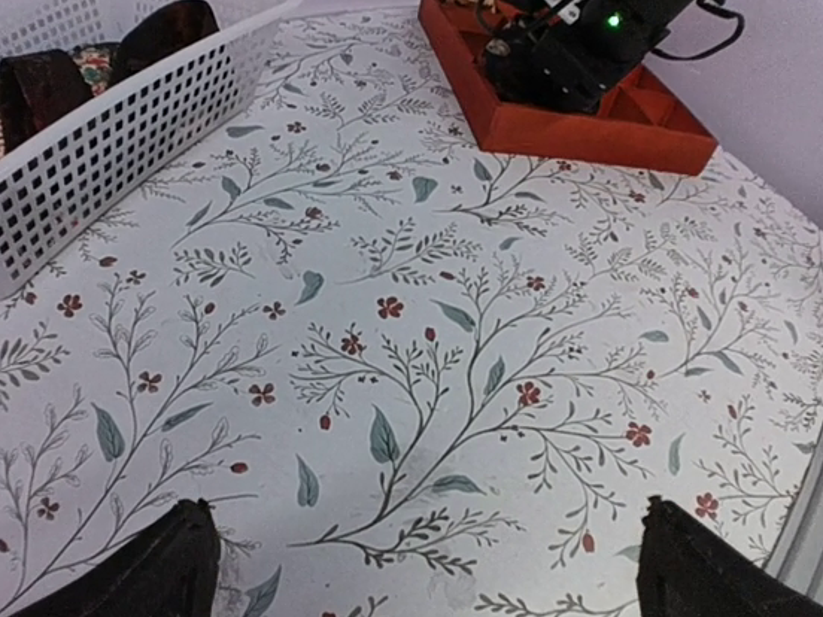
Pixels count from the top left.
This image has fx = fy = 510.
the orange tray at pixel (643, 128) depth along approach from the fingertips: 39.7 cm
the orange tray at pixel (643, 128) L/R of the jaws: right
